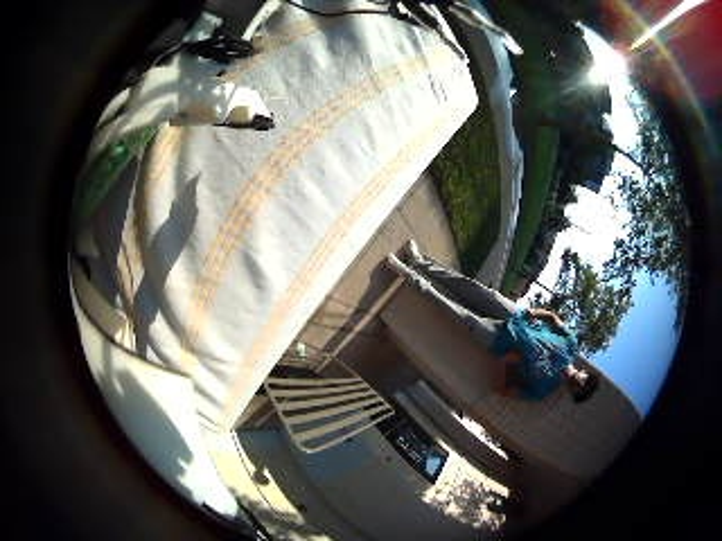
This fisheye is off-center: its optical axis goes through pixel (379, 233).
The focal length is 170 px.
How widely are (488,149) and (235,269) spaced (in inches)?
95.77

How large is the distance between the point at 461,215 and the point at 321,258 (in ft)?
6.311

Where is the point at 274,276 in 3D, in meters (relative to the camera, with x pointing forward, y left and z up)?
(0.112, 0.075, -0.018)

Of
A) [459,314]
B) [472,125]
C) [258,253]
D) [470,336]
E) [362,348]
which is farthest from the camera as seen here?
[362,348]

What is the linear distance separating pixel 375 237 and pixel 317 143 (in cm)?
111.4

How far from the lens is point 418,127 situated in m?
0.132

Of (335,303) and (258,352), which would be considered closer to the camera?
(258,352)

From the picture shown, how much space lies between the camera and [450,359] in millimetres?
1134

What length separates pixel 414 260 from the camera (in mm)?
1437

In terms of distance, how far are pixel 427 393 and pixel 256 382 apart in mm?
6958

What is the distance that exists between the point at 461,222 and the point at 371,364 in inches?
87.78

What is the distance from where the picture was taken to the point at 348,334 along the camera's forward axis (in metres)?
1.501

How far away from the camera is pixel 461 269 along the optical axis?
8.640 ft

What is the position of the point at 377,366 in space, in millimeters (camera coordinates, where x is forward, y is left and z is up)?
(2318, -21, -1793)

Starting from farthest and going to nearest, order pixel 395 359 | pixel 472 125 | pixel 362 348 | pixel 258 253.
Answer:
1. pixel 395 359
2. pixel 362 348
3. pixel 472 125
4. pixel 258 253

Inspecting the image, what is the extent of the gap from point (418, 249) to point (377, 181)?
1524mm

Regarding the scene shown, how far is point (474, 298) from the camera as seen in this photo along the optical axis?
1022 millimetres

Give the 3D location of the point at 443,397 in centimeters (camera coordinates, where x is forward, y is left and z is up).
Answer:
(463.9, -245.0, -538.9)

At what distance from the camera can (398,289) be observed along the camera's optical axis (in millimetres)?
1686

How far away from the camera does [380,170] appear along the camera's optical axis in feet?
0.426

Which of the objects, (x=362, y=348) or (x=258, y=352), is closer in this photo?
(x=258, y=352)

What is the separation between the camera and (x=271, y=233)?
0.326ft

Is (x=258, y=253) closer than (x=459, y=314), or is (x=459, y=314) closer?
(x=258, y=253)
